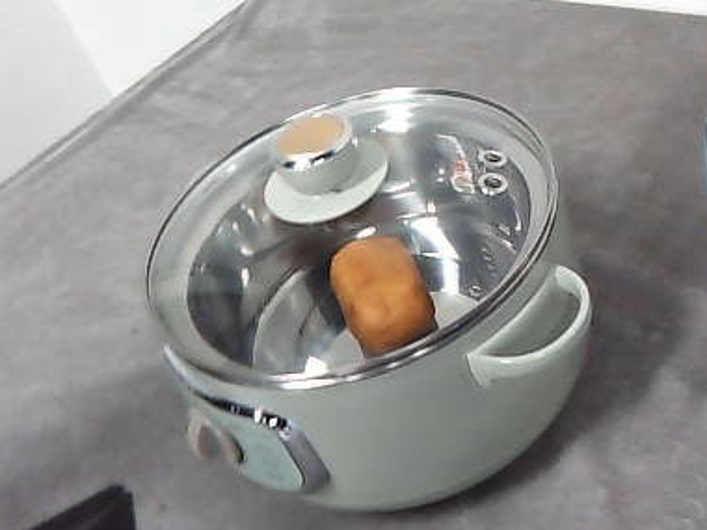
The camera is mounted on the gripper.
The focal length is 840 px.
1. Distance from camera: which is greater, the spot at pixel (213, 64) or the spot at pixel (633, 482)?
spot at pixel (213, 64)
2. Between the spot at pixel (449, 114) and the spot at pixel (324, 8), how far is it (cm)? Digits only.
54.2
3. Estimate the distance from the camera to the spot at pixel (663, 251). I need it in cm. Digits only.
57.0
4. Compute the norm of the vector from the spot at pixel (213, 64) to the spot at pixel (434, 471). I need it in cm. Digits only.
67.6
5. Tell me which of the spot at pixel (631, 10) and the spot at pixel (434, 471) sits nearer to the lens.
spot at pixel (434, 471)
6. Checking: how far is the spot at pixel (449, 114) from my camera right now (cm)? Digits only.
52.1
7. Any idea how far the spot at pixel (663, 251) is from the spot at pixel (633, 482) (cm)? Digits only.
18.6
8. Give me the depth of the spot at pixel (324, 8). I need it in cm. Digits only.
101.3
